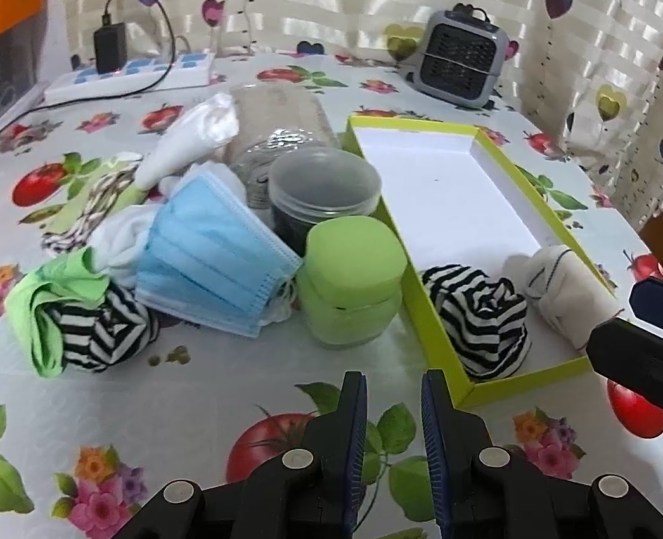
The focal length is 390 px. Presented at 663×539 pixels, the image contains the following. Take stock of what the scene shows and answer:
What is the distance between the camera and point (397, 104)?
0.484 metres

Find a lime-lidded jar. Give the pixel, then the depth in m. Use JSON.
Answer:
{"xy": [354, 283], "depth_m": 0.185}

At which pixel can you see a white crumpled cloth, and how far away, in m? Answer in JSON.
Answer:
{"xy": [123, 245], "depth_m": 0.211}

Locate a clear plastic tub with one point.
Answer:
(322,194)

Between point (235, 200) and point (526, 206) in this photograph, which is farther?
point (526, 206)

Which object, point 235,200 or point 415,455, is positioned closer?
point 415,455

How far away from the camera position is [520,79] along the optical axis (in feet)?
2.064

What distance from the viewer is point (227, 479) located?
0.549ft

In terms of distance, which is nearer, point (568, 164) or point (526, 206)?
point (526, 206)

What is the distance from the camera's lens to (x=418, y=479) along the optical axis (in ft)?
0.574

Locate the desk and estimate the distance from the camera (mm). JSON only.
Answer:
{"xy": [201, 409], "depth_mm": 190}

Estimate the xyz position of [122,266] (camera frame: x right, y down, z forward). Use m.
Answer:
(-0.126, -0.003, 0.211)

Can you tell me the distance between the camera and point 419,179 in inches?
13.82

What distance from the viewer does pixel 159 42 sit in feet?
1.699

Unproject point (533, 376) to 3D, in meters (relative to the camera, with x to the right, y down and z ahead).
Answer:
(0.113, 0.061, 0.194)

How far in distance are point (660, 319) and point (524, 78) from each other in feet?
2.244

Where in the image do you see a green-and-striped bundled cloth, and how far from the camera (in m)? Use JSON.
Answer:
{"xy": [75, 321], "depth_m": 0.183}

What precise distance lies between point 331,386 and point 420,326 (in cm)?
6.4

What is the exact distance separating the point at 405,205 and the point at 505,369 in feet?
0.541

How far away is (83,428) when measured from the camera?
6.72 inches

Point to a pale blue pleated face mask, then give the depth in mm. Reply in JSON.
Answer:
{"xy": [214, 257], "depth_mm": 201}

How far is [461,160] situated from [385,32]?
332 millimetres

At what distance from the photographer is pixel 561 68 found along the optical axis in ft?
1.743
